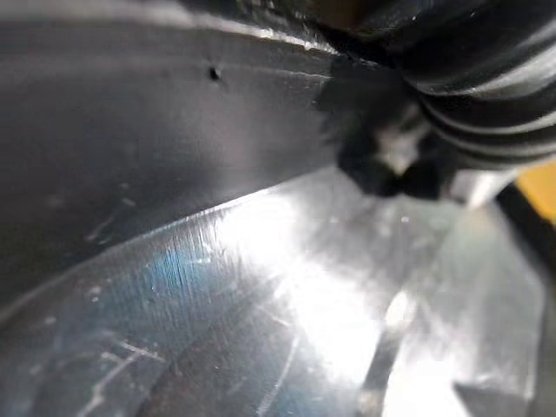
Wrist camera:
Prompt: What's the distance to point (76, 301) from the camera position?
[a] 100mm [b] 66mm
Response: b

Prompt: What's the distance to point (14, 83) from the camera position?
[a] 138mm [b] 33mm [c] 67mm
Response: b

Prompt: What's the distance to point (18, 136) from the camera position?
[a] 25mm [b] 58mm [c] 38mm
Response: c

Prompt: What's the distance to point (102, 282) from the camera position?
[a] 69mm [b] 128mm
Response: a

Prompt: What's the distance to point (45, 342) from the camera position?
[a] 108mm [b] 60mm
Response: b

Prompt: What's the distance to point (100, 255) from the camera position?
[a] 104mm [b] 70mm
Response: b

Prompt: What's the z-distance of point (148, 375) from the camera?
[a] 32mm [b] 64mm [c] 16mm
Response: b

